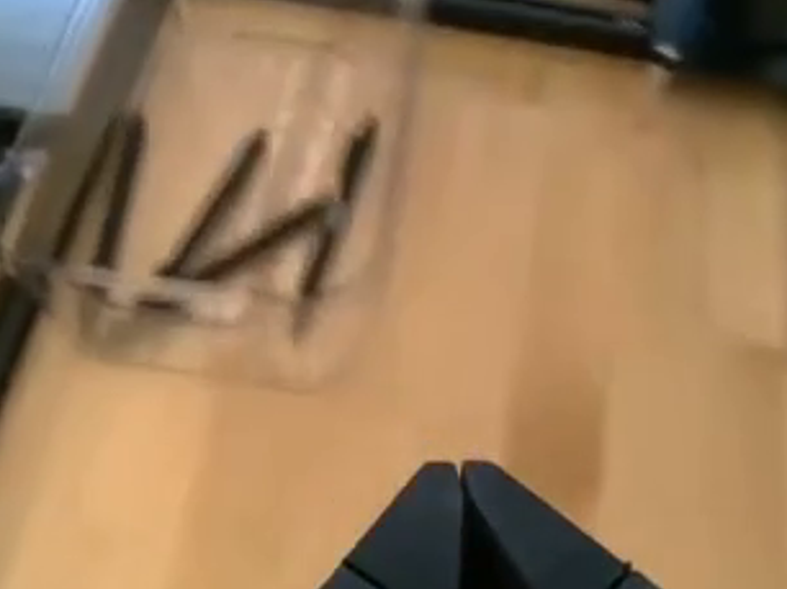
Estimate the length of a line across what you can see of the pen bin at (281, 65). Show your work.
Physical size ≈ 19.9 cm
Edge pixels: (54, 95), (405, 146)
Size in the image = √((405 - 54)² + (146 - 95)²) = 355 px
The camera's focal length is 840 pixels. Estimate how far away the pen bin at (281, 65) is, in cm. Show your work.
Depth = focal length × physical size / size in the image = 840 × 19.9 / 355 = 47.1 cm
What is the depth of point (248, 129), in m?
0.488
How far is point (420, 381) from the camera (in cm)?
42.2
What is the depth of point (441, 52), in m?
0.527
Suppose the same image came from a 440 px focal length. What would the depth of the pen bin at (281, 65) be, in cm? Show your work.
Depth = focal length × physical size / size in the image = 440 × 19.9 / 355 = 24.7 cm
